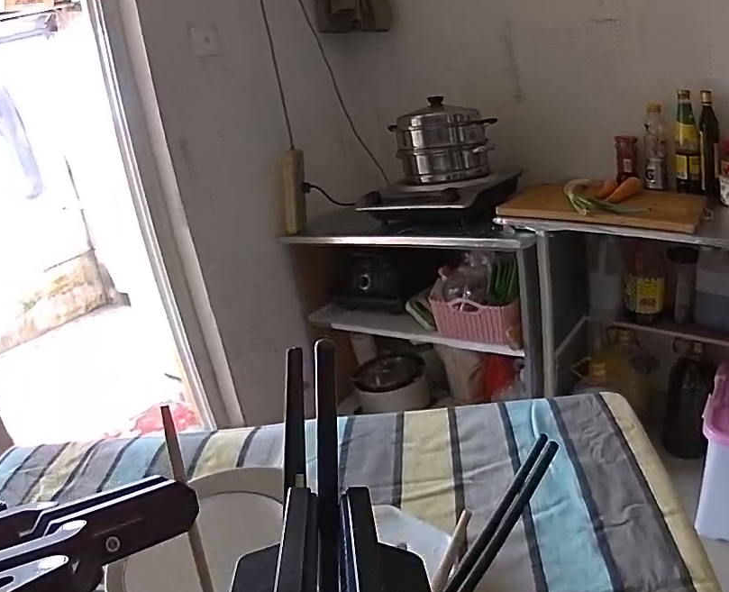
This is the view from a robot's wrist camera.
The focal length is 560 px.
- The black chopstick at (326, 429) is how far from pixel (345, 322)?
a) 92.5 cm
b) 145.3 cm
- b
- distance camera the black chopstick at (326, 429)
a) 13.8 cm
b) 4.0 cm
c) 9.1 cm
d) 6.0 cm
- a
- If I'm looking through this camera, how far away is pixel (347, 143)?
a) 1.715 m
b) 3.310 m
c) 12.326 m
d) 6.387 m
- a
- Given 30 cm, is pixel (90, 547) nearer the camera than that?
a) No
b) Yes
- b
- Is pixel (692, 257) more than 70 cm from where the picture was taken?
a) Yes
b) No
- a
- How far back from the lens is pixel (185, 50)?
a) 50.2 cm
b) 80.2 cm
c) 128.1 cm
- c
